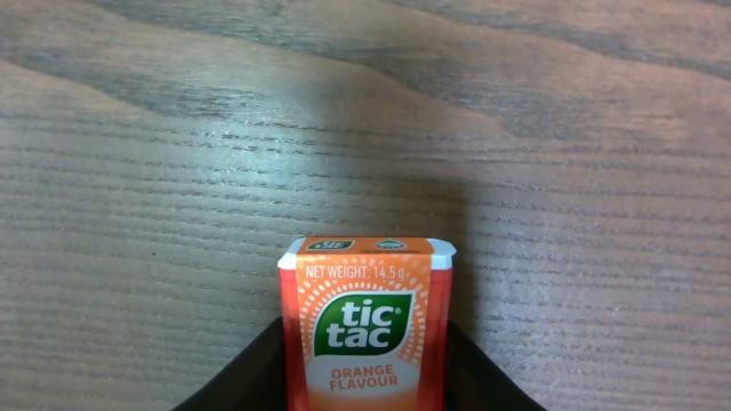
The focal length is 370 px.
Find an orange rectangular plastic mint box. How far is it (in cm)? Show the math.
Position in the image: (367, 285)
Edges: (284, 323), (446, 323)
Span in pixels = 446 - 284 = 162 px
Actual span ~ 3.4 cm
Distance from the camera = focal length * actual span / span in pixels = 370 * 3.4 / 162 = 7.8 cm
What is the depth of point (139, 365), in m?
0.096
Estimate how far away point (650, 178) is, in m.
0.088
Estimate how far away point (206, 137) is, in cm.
8.8
